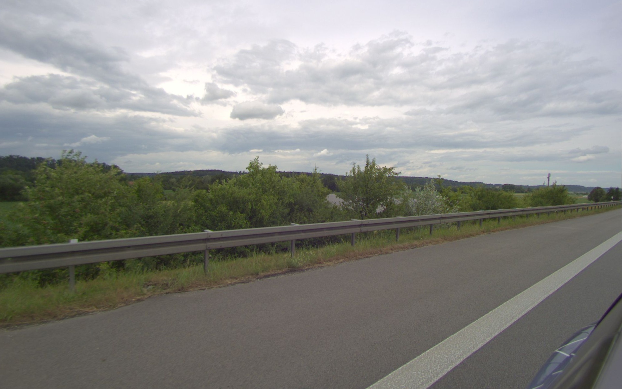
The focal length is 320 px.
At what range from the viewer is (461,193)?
22590mm

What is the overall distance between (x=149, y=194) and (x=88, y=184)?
1520mm

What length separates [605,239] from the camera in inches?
399

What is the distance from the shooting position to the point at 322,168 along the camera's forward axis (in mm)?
15496

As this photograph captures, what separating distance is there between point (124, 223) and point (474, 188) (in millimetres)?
22496

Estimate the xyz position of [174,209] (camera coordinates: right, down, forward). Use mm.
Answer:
(-3473, 480, 8424)

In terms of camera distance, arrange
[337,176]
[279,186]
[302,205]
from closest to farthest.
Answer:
[279,186]
[302,205]
[337,176]

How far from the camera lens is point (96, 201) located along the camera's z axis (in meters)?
7.23

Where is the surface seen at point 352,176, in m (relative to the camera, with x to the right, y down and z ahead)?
(2.11, -0.65, 14.92)

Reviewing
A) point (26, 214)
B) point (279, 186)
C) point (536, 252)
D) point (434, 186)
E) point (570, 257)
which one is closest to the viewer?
point (26, 214)

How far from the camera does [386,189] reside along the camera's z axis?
15479 millimetres

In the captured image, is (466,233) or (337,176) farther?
(337,176)

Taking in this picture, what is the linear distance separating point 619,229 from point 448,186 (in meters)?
10.4

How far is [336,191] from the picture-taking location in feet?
51.3

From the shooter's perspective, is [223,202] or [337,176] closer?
[223,202]

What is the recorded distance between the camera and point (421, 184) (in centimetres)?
1779

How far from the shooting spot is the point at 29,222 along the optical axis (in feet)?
23.4

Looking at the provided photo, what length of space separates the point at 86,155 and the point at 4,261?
582cm

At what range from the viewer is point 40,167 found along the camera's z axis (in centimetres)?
704

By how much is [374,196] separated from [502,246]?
22.4ft

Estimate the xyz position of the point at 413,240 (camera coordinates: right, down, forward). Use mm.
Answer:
(2944, 1305, 8860)

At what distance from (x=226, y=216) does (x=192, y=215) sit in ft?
6.12

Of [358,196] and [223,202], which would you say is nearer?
[223,202]
